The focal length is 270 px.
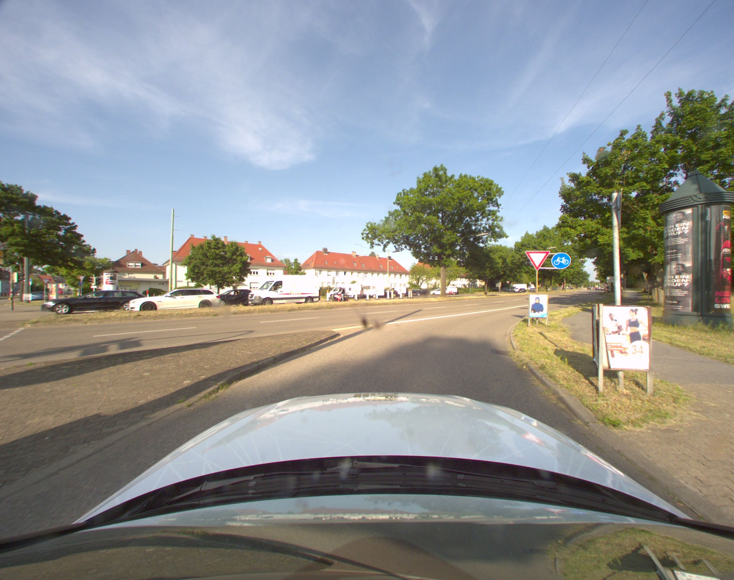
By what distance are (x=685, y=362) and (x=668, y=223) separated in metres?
7.12

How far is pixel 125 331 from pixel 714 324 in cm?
1865

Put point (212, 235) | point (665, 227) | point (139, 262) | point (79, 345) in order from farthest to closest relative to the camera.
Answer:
point (139, 262)
point (212, 235)
point (665, 227)
point (79, 345)

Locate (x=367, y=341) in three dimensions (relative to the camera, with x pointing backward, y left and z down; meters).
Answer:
(-8.09, 0.14, 1.53)

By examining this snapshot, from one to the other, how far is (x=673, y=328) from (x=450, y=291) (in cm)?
6358

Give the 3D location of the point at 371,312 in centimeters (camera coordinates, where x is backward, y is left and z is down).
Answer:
(-1725, 1, 149)

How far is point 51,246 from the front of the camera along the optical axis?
34.0 meters

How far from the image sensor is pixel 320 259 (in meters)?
69.1

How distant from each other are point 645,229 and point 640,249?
174cm

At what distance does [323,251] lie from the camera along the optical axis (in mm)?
71641

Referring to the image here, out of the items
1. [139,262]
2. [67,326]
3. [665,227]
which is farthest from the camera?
[139,262]

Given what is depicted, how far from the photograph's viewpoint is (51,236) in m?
34.3

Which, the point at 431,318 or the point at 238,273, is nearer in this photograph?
the point at 431,318

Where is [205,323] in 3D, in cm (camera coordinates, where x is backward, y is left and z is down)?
(-1189, 721, 149)

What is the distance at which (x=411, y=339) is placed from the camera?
844 cm

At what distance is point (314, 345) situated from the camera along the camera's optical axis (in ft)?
23.8

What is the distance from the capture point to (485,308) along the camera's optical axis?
2095cm

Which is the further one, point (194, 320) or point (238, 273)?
point (238, 273)

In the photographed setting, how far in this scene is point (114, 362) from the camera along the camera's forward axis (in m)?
5.31

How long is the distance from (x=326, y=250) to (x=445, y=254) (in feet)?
156

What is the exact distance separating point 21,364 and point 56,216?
155ft

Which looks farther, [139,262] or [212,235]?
[139,262]

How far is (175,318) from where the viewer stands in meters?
13.1
